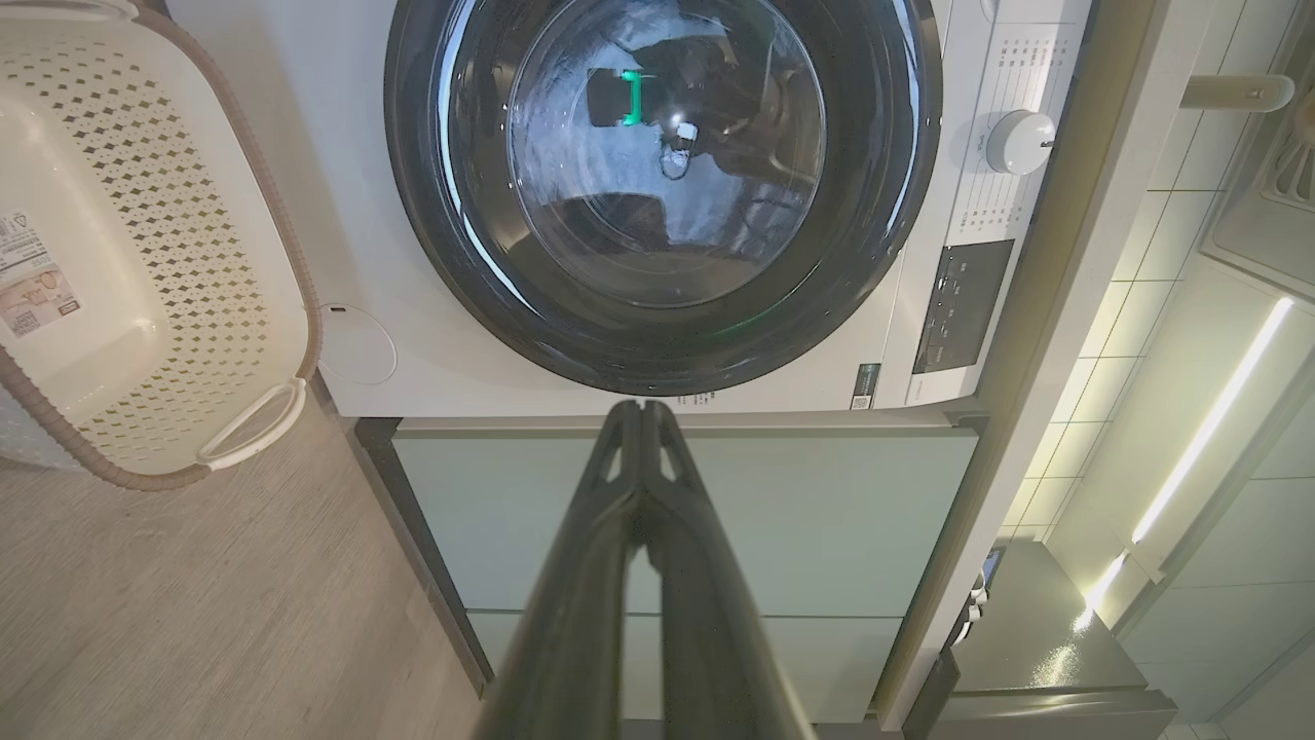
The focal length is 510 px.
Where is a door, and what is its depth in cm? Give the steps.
Pixel: (431, 206)
Edge pixels: (401, 198), (923, 198)
Apparent size = 923 - 401 = 522 px
Actual size ≈ 48.3 cm
Depth = focal length · actual size / apparent size = 510 · 48.3 / 522 = 47.2 cm
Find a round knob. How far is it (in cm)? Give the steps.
Pixel: (1018, 141)
Edge pixels: (1011, 174), (1027, 110)
Apparent size = √((1027 - 1011)² + (174 - 110)²) = 66 px
Actual size ≈ 5.5 cm
Depth = focal length · actual size / apparent size = 510 · 5.5 / 66 = 42.5 cm
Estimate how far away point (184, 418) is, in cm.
39.9
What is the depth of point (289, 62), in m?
0.455
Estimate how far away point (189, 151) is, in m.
0.396
